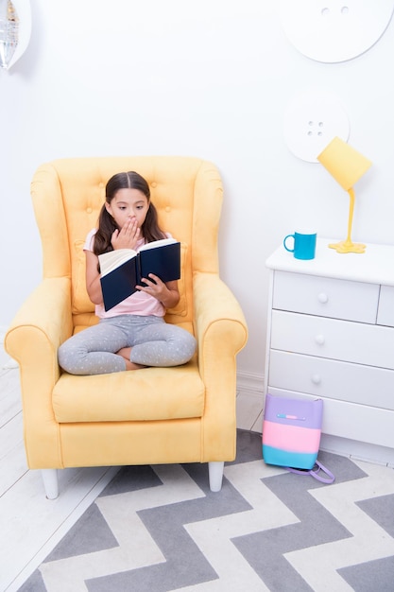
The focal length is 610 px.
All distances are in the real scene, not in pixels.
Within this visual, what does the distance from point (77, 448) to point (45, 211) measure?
0.83m

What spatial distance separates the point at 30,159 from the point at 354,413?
1.67m

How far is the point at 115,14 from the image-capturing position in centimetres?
226

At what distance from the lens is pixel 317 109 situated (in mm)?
2080

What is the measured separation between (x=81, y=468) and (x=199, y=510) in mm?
445

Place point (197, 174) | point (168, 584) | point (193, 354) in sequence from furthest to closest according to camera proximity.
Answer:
point (197, 174) > point (193, 354) > point (168, 584)

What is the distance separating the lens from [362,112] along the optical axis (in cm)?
204

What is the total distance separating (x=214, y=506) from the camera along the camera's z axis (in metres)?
1.84

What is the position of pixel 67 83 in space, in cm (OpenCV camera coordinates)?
(-51, -84, 241)

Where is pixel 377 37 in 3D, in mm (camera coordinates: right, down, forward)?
(572, -819, 1937)

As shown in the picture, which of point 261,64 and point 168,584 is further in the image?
point 261,64

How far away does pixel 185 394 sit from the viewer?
5.74ft

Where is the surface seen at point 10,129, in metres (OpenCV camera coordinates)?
(-0.79, -0.71, 2.58)

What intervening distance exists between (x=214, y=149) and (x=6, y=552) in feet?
4.96

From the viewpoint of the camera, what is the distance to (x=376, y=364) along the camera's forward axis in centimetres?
194

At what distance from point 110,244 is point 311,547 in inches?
44.3

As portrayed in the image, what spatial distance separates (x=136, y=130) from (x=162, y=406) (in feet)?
3.81

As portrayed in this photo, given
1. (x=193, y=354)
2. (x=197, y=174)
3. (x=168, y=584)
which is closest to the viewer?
(x=168, y=584)

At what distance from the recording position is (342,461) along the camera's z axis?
207 cm

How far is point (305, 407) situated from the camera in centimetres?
203

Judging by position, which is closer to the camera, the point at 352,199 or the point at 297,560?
the point at 297,560

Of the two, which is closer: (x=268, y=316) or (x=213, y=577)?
(x=213, y=577)

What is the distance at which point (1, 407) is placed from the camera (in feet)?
7.80
